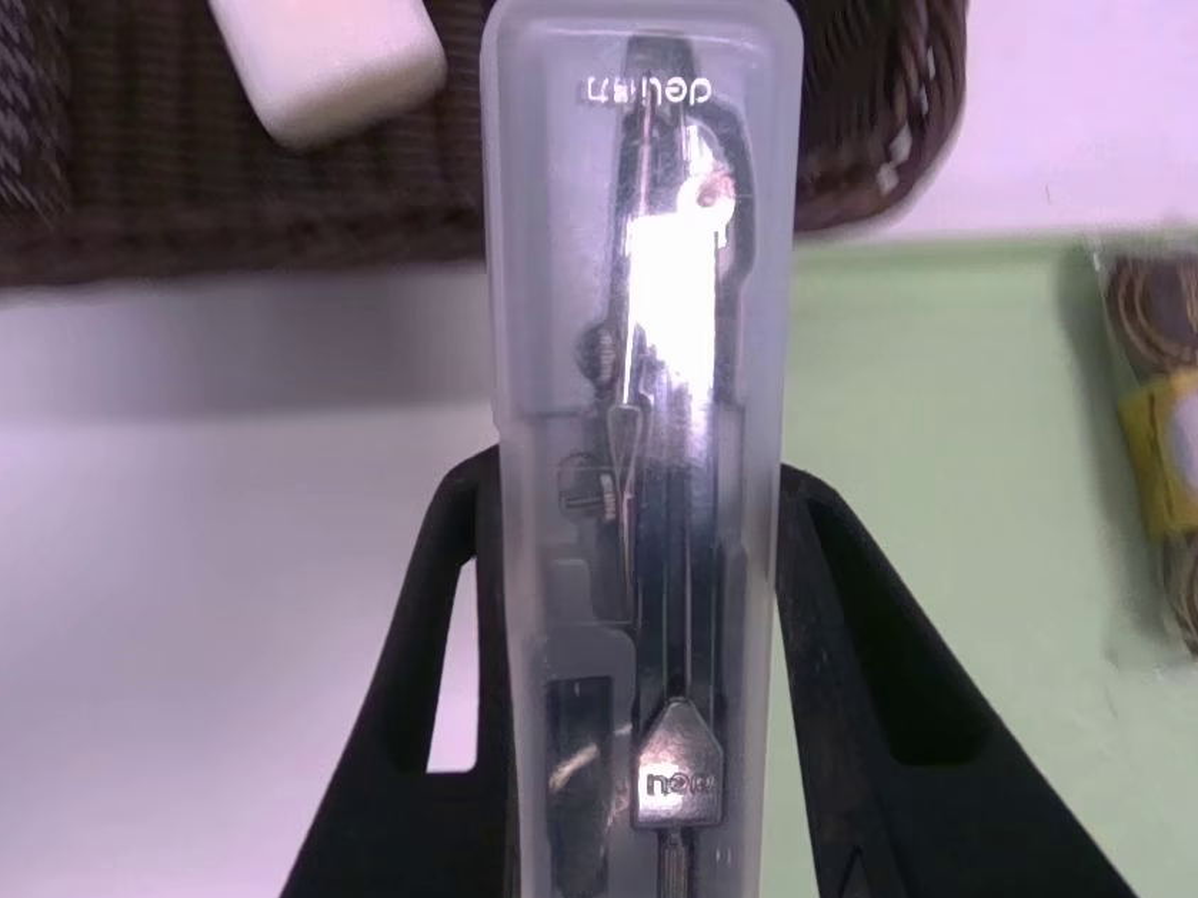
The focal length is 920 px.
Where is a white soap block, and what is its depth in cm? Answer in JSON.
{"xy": [326, 59], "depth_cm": 27.3}
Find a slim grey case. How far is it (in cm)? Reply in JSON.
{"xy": [643, 470], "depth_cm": 13.8}
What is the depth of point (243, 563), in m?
0.304
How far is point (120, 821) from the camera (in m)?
0.297
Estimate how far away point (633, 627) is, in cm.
14.2
